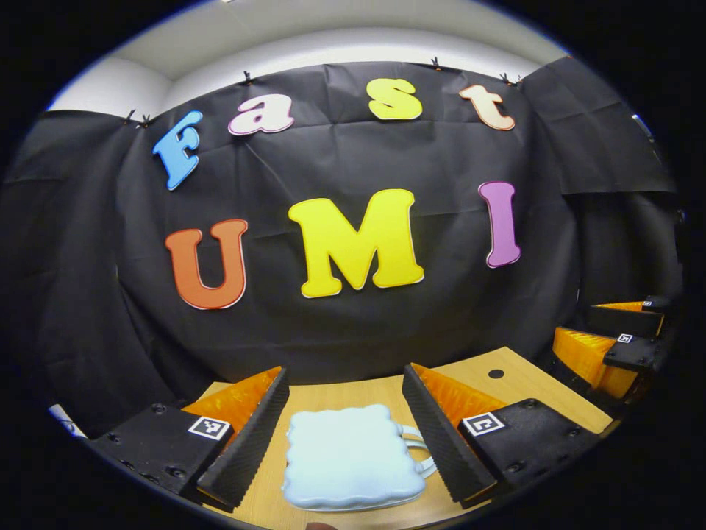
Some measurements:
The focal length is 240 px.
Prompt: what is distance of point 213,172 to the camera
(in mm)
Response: 594 mm.

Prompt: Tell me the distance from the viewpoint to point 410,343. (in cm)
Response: 63.6 cm.

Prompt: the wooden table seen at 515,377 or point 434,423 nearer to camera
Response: Point 434,423.

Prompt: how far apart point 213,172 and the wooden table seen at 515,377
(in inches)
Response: 45.5 in.

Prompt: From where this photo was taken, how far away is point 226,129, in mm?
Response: 568 mm.

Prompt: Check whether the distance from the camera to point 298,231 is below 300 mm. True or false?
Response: False.

